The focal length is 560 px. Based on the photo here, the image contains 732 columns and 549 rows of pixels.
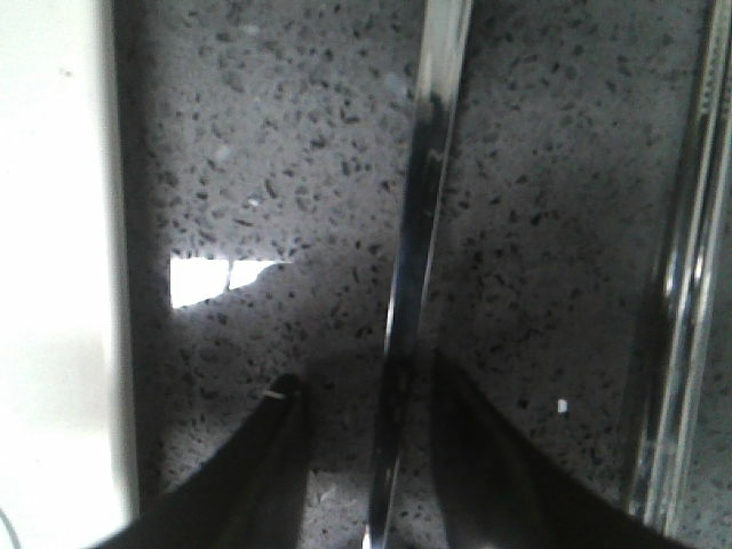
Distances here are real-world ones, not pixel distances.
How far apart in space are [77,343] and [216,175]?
46 mm

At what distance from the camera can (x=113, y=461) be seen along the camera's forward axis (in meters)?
0.122

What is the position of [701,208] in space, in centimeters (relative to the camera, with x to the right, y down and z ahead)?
(7.0, -1.1, 11.7)

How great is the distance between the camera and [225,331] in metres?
0.121

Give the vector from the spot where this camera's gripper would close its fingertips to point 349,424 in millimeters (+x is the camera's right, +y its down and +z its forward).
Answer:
(-6, 5, 10)

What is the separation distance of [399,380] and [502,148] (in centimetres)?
5.4

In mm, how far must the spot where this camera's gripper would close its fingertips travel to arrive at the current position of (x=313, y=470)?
24

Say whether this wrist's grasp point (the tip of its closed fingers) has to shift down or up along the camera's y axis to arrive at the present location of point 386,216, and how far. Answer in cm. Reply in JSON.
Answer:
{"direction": "up", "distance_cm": 4.1}

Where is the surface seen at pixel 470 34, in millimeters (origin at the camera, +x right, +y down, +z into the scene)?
(21, -44, 110)

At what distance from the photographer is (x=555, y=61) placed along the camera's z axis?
0.366 feet

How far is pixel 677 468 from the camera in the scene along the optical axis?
12.9cm

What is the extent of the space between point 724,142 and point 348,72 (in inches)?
3.04

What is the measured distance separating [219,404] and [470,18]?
0.096m

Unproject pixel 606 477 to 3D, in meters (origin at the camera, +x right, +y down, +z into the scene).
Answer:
(0.056, 0.049, 0.129)

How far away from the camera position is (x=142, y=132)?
0.370ft

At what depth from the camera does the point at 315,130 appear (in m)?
0.114

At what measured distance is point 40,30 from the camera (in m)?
0.107

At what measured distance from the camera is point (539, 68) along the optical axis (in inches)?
4.40

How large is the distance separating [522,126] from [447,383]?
0.053 meters

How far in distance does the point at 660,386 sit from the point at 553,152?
57mm

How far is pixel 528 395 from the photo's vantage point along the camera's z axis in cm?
12.5

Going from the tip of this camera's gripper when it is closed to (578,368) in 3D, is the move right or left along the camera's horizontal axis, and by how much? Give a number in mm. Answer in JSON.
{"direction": "right", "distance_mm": 44}
